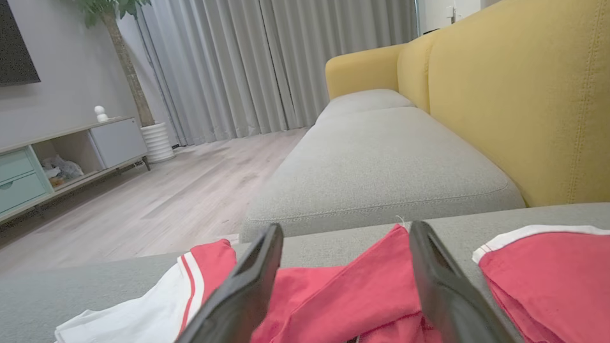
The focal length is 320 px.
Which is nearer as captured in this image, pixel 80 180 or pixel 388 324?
pixel 388 324

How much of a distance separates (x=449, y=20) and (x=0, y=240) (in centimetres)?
309.4

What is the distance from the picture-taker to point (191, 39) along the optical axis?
371.2 cm

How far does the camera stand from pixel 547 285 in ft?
0.613

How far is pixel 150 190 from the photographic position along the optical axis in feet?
7.696

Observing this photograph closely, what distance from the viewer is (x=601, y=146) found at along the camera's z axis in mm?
419

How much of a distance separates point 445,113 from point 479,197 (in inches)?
28.38

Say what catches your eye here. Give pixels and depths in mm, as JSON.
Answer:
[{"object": "yellow backrest", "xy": [572, 80], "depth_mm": 432}]

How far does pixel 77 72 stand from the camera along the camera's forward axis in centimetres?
290.8

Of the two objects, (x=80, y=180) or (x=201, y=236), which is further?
(x=80, y=180)

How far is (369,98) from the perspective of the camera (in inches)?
81.47

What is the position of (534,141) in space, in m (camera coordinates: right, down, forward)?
(0.406, -0.056, 0.520)

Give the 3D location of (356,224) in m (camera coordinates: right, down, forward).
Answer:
(0.094, 0.097, 0.562)

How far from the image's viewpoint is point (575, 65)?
42.5 cm

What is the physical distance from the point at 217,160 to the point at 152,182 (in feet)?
1.847

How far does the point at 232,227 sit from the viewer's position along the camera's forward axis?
1.424m

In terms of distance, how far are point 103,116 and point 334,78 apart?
1967mm

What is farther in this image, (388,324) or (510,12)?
(510,12)
